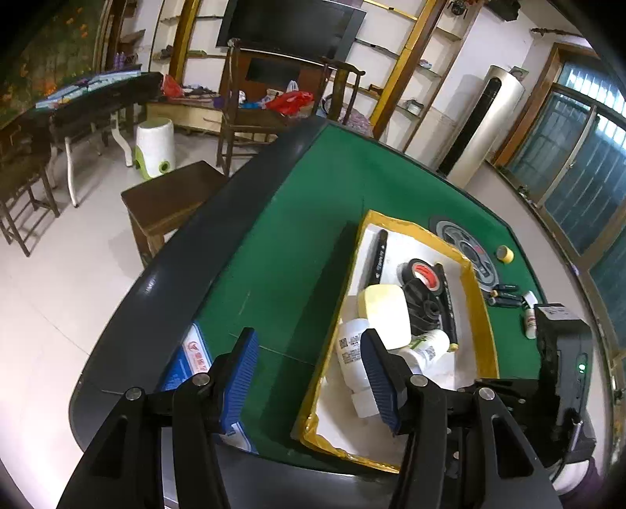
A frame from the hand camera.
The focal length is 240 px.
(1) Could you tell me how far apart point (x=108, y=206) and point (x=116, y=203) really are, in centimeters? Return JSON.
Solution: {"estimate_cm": 5.8}
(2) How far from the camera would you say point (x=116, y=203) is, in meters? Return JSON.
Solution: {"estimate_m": 1.097}
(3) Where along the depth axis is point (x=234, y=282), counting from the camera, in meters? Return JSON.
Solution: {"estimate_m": 0.219}
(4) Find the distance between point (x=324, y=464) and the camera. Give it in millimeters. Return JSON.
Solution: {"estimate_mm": 140}
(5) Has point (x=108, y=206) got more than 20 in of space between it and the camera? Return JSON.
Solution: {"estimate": true}
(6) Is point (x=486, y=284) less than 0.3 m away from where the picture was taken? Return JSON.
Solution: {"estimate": false}
